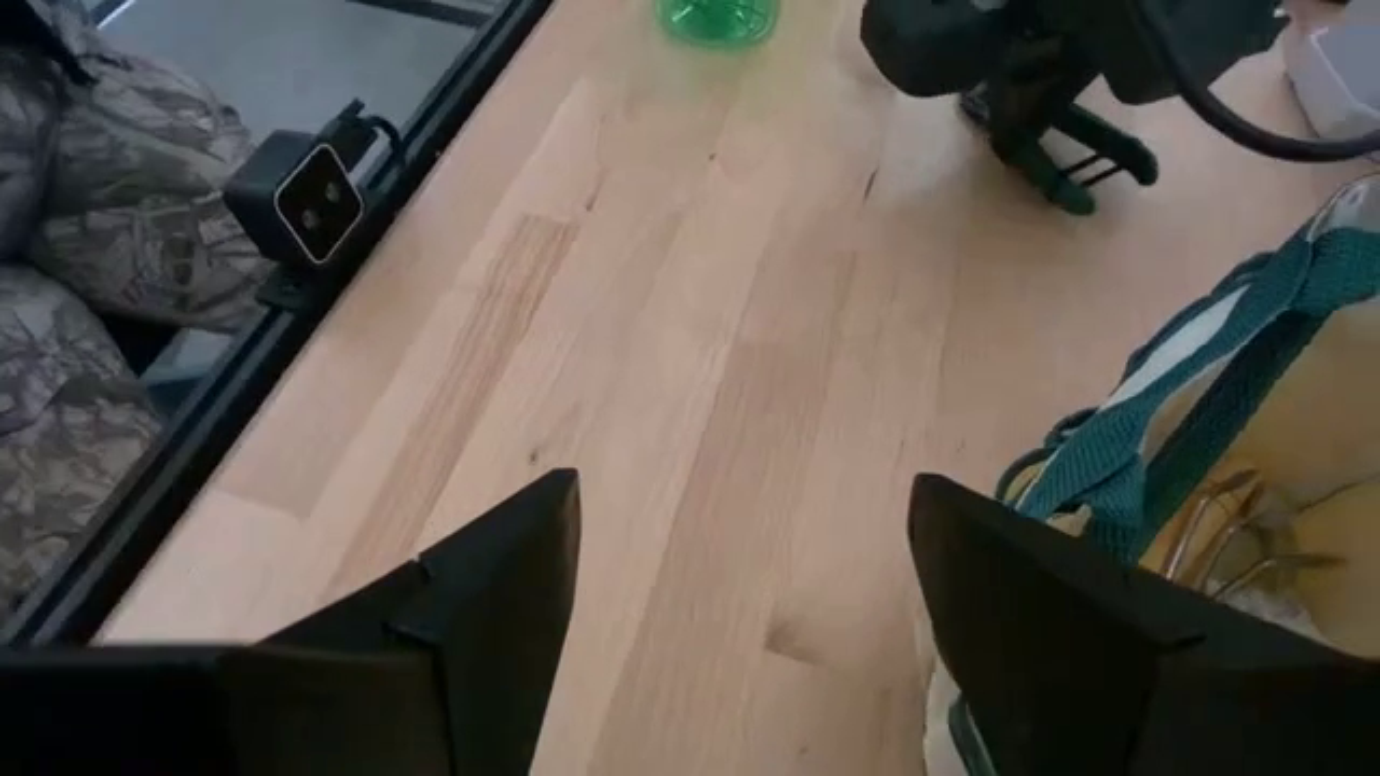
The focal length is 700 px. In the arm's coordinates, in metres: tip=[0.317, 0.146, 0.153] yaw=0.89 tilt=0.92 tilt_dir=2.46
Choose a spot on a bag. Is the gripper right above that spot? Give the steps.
Bag: pixel (1171, 455)
Going straight down, the gripper lands at: (712, 684)
Offset right in the picture ≈ 0.126 m
Offset up in the picture ≈ 0.045 m
Picture right, in the arm's axes = (cos(yaw), sin(yaw)) = (cos(0.89), sin(0.89)) = (0.629, 0.777)
Picture up, in the arm's axes = (-sin(yaw), cos(yaw)) = (-0.777, 0.629)
Move = offset right * picture right + offset up * picture up = 0.126 * (0.629, 0.777) + 0.045 * (-0.777, 0.629) = (0.044, 0.126) m
Target = tip + move = (0.317, 0.146) + (0.044, 0.126) = (0.361, 0.272) m
Length of the move = sqrt(0.044^2 + 0.126^2) = 0.133 m
Lined up (within 0.02 m)? 0.133 >= 0.02, so no
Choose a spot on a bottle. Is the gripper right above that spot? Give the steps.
Bottle: pixel (729, 33)
Going straight down, the gripper lands at: (712, 684)
Offset right in the picture ≈ 0.016 m
Offset up in the picture ≈ 0.381 m
Picture right, in the arm's axes = (cos(yaw), sin(yaw)) = (cos(0.89), sin(0.89)) = (0.629, 0.777)
Picture up, in the arm's axes = (-sin(yaw), cos(yaw)) = (-0.777, 0.629)
Move = offset right * picture right + offset up * picture up = 0.016 * (0.629, 0.777) + 0.381 * (-0.777, 0.629) = (-0.286, 0.252) m
Target = tip + move = (0.317, 0.146) + (-0.286, 0.252) = (0.031, 0.398) m
Length of the move = sqrt((-0.286)^2 + 0.252^2) = 0.381 m
Lined up (within 0.02 m)? 0.381 >= 0.02, so no
